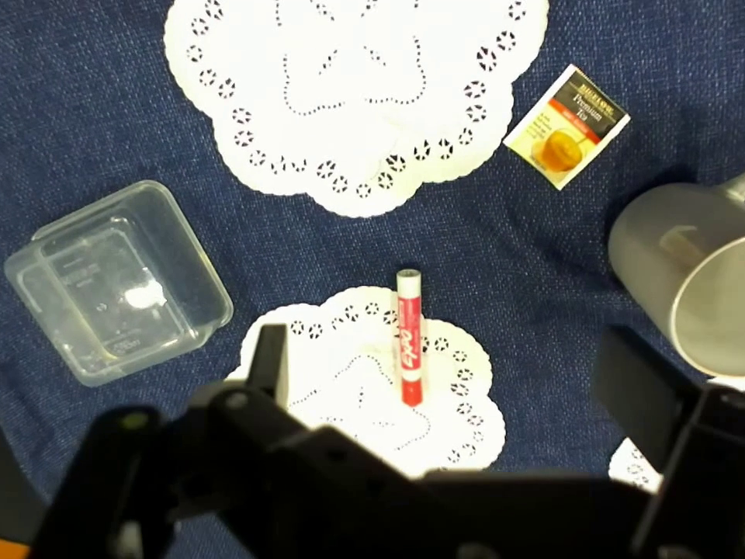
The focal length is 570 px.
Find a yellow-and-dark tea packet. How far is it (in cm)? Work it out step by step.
Position in the image: (567, 129)
Edges: (537, 102), (596, 154)
Span in pixels = sqrt((596 - 537)^2 + (154 - 102)^2) = 79 px
Actual span ≈ 5.6 cm
Distance from the camera = focal length * actual span / span in pixels = 570 * 5.6 / 79 = 40.4 cm
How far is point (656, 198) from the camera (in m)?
0.379
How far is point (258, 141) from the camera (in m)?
0.415
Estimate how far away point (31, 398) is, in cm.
52.8
